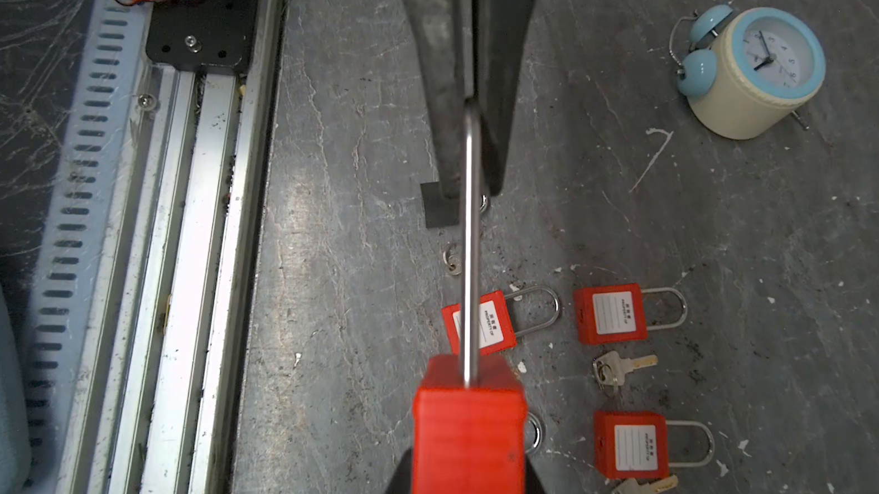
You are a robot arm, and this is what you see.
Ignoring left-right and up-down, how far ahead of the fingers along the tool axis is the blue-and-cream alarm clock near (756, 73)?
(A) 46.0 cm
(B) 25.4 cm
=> B
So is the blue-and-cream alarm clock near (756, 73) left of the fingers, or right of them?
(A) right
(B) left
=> A
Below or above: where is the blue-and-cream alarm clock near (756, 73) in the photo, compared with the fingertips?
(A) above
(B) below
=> A
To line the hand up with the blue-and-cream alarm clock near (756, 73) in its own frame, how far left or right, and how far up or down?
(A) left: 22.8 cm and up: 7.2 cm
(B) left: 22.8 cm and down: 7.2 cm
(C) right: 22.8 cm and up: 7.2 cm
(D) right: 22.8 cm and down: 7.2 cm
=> C
